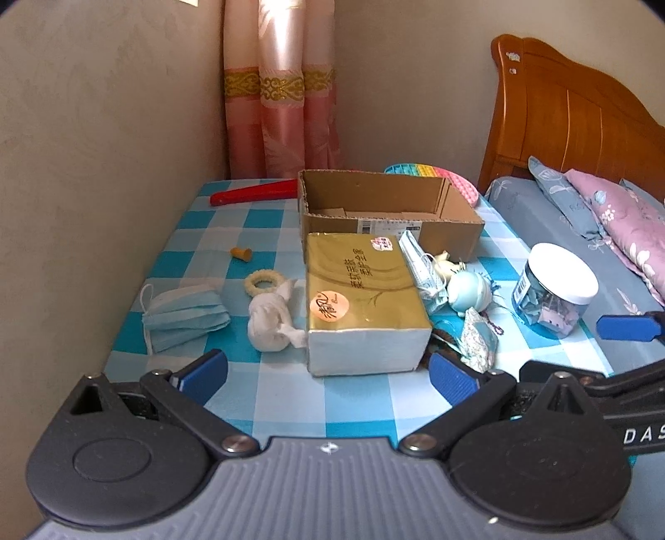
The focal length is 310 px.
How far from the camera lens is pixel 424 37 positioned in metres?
0.854

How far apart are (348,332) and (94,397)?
16.8 cm

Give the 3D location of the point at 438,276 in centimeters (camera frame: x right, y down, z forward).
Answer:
(11.3, -0.1, 30.7)

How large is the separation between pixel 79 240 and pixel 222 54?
549mm

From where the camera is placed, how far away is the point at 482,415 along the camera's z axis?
67mm

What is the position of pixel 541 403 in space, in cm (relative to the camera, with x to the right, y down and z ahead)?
(5.8, 3.5, 6.5)

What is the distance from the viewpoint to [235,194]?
1.567 ft

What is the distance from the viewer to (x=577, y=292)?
243 millimetres

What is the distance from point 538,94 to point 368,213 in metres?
1.045

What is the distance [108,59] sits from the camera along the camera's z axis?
183mm

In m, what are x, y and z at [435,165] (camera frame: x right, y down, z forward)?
(0.451, -0.475, 1.205)

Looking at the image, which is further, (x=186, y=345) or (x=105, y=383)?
(x=186, y=345)

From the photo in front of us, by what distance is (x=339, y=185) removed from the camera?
42.9 centimetres

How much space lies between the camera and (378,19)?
816 mm

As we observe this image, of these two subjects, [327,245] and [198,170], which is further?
[198,170]

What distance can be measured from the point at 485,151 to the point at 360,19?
707 millimetres

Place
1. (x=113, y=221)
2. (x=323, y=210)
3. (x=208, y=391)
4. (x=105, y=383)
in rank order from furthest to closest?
(x=323, y=210)
(x=113, y=221)
(x=208, y=391)
(x=105, y=383)

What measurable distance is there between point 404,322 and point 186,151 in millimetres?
428

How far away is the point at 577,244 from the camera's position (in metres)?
0.675

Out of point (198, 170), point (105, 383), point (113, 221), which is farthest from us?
point (198, 170)

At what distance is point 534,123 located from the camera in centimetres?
89.1

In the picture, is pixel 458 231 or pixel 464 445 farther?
pixel 458 231

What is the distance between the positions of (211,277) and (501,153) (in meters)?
1.107
